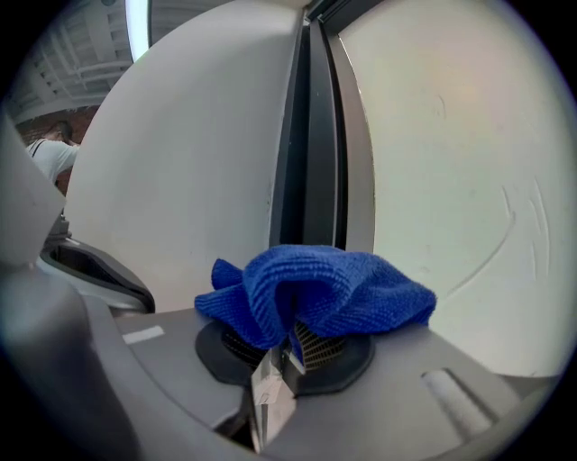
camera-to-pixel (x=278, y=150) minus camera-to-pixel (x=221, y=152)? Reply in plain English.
Compared with pixel (x=221, y=152), pixel (x=278, y=150) is farther from the lens by 1.4 in.
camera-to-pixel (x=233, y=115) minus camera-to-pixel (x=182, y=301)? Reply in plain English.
Compared with pixel (x=182, y=301), pixel (x=233, y=115) is farther from the lens by 0.9 in.
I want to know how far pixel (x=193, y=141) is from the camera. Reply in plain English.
Measured from the camera, pixel (x=193, y=141) is 5.1 in away.
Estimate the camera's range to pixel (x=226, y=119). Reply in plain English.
The photo places pixel (x=226, y=119) at a depth of 5.9 in.
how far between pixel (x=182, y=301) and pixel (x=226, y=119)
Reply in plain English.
The vector from pixel (x=182, y=301) to pixel (x=226, y=119) has a length of 9.7 in.
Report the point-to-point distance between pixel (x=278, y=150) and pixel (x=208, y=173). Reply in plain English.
A string stretched from pixel (x=278, y=150) to pixel (x=208, y=173) would measure 4.1 in.
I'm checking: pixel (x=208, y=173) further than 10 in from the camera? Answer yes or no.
no
